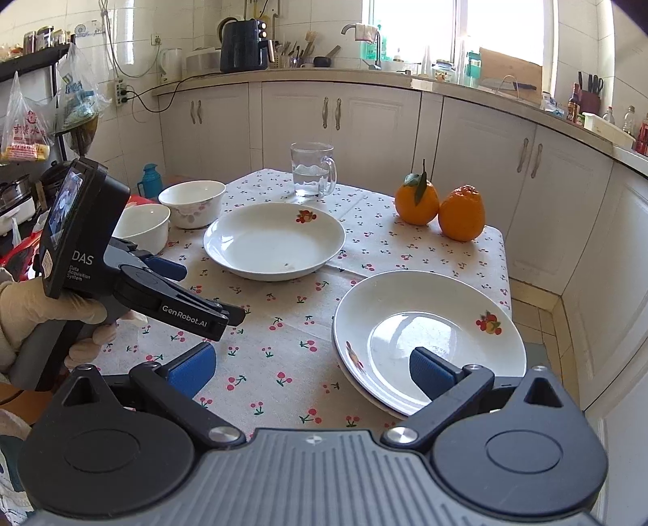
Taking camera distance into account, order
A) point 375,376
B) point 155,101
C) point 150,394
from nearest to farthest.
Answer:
1. point 150,394
2. point 375,376
3. point 155,101

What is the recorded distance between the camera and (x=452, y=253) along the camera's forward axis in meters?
0.426

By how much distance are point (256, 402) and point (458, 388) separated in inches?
7.35

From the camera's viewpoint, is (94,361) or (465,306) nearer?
(94,361)

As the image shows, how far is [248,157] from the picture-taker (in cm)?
149.3

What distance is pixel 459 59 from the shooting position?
3.616ft

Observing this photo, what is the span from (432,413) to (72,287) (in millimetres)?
200

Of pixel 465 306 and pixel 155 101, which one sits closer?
pixel 465 306

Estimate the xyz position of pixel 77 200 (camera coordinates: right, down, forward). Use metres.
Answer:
(-0.136, -0.044, 0.130)

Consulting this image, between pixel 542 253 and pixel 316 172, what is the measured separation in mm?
1101

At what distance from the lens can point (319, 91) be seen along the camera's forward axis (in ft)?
3.708

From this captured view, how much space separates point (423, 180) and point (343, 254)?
0.186 meters

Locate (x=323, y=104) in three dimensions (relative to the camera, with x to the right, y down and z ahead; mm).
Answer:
(42, -757, 1160)

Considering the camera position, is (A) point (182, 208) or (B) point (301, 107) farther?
(B) point (301, 107)

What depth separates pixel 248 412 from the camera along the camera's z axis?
217 mm

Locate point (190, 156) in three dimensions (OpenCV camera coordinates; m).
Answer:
(-0.773, -0.766, 1.680)

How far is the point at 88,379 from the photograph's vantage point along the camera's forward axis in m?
0.069

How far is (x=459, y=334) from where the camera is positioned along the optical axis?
0.934ft

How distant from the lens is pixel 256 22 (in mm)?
1092

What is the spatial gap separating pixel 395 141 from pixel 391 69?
632mm

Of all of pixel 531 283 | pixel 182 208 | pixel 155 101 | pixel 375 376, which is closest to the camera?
pixel 375 376

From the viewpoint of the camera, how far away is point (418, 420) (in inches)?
2.48

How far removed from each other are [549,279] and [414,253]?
1.112 meters
